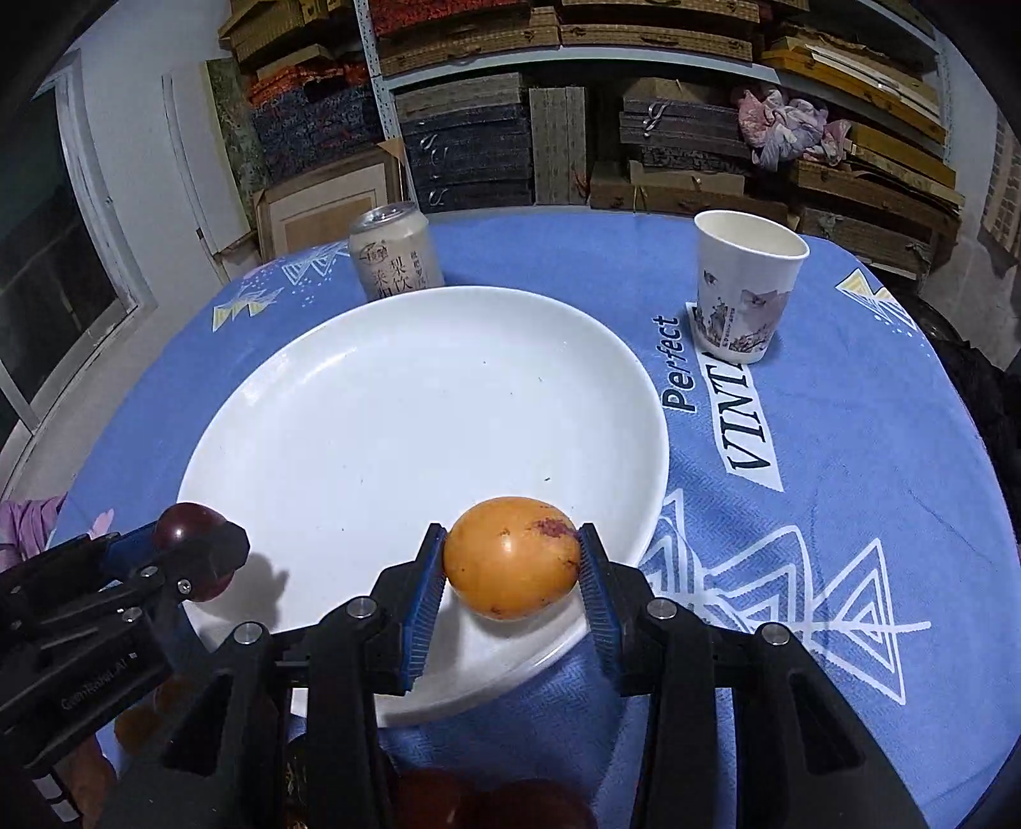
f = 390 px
Is the width of the yellow-orange fruit at (x=512, y=553) above 7 centimeters? Answer yes or no.
Answer: no
Estimate the camera's range to the drink can at (x=391, y=249). In centimeters, please.
Answer: 24.3
Kindly provide the distance between the drink can at (x=391, y=249) and the white oval plate at (x=420, y=407). In centimeters, please.
Answer: 12.1
